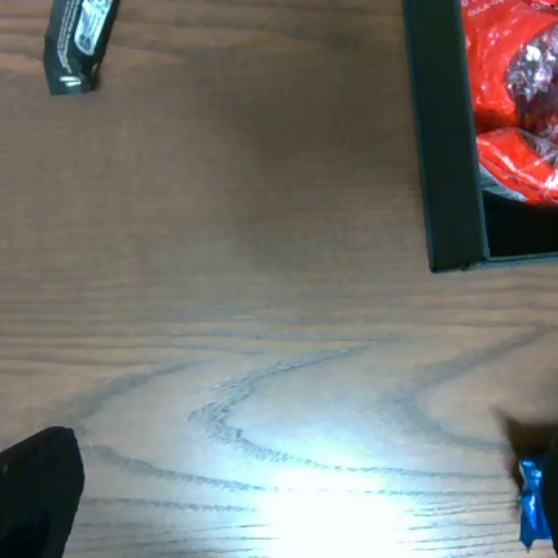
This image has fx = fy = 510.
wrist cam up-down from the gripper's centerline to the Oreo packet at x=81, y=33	7.3 cm up.
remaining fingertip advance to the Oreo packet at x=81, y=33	24.2 cm.
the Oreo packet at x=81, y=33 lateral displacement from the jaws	12.7 cm left.
